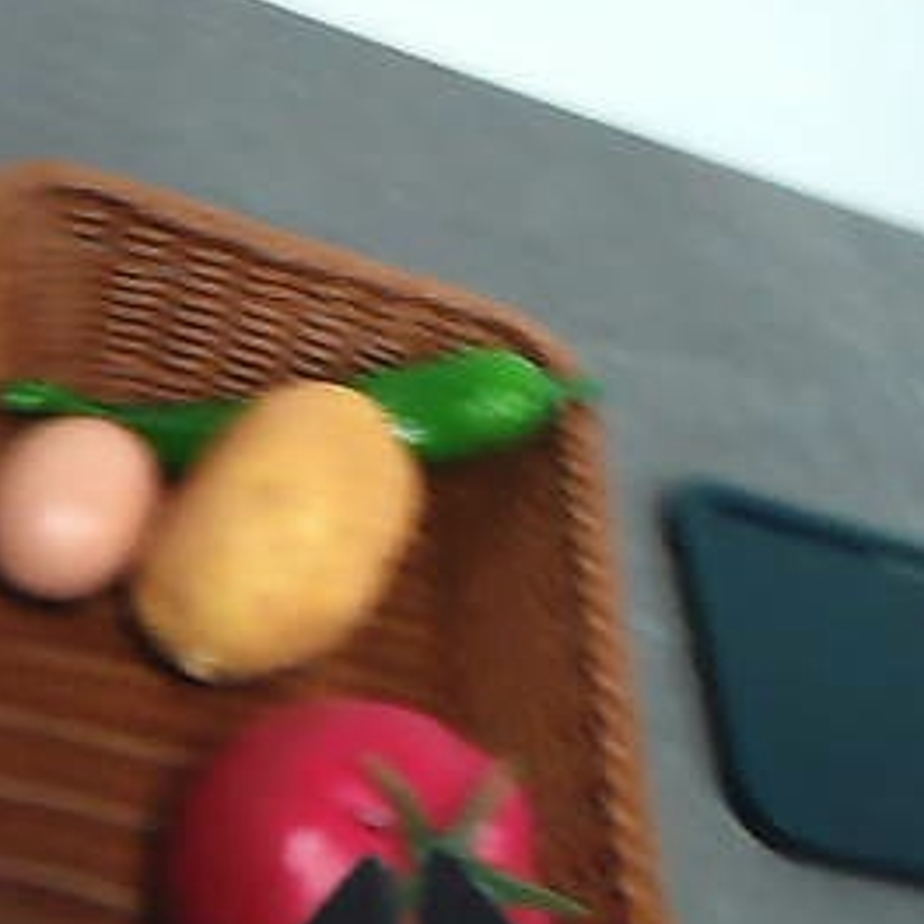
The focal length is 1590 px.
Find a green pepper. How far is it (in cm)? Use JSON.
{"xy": [463, 404], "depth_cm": 47.0}
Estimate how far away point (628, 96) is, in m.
0.794
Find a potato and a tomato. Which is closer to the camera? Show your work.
Potato: at (285, 533), depth ≈ 38.6 cm
Tomato: at (285, 813), depth ≈ 31.9 cm
Comparison: 31.9 < 38.6
Answer: tomato
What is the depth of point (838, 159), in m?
0.828
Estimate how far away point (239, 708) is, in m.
0.420
